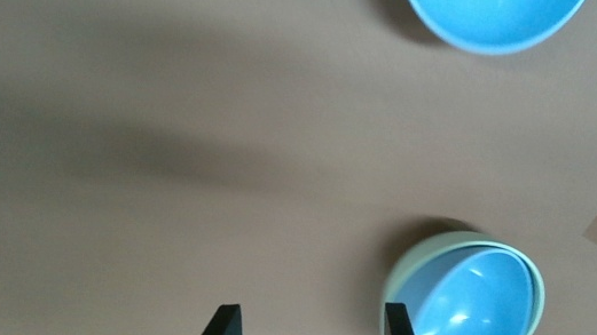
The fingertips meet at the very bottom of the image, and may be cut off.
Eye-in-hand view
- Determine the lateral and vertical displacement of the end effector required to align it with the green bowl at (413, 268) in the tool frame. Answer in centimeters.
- 6.4 cm to the right, then 3.6 cm down
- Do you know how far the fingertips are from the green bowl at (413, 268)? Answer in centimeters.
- approximately 18.3 cm
